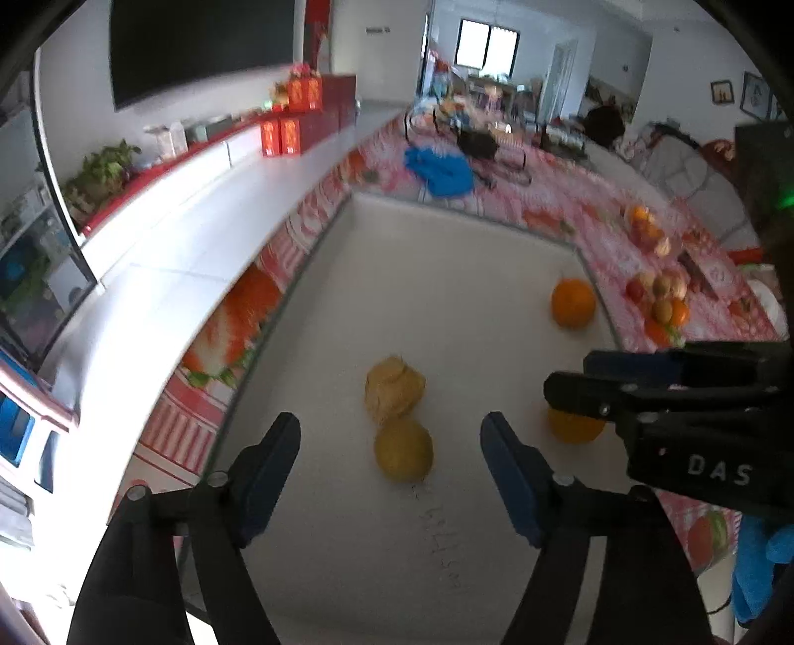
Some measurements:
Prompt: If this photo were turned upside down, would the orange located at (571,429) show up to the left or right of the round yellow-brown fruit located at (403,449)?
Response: left

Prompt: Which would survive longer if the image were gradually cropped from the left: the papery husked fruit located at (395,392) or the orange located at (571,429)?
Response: the orange

